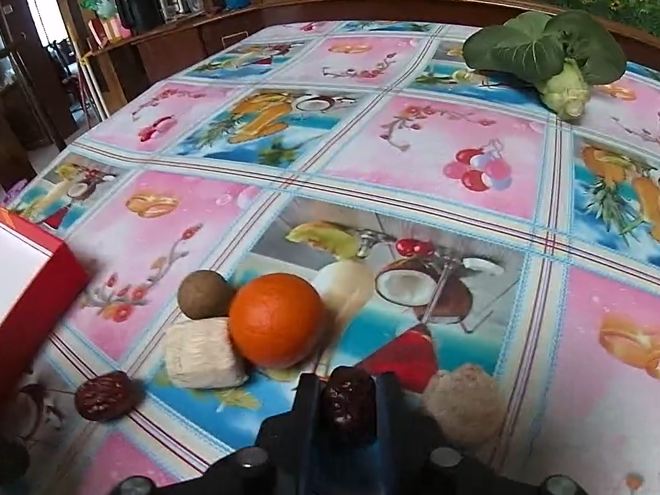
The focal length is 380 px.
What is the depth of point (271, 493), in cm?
7.1
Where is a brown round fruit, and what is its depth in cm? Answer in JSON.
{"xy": [206, 293], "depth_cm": 14.7}
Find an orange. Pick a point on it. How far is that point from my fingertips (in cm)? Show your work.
Where the fingertips would meet: at (347, 395), depth ≈ 12.9 cm
Orange: at (274, 313), depth ≈ 12.0 cm
Ahead = object depth - fingertip depth = 12.0 - 12.9 = -0.9 cm
Right of the fingertips ≈ -2.3 cm
Down from the fingertips ≈ -2.9 cm
Straight-line distance = √(ahead² + right² + down²) = √((-0.9)² + (-2.3)² + (-2.9)²) = 3.8 cm
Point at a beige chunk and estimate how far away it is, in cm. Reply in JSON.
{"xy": [199, 352], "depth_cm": 12.2}
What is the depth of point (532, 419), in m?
0.11
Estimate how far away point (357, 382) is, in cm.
11.4
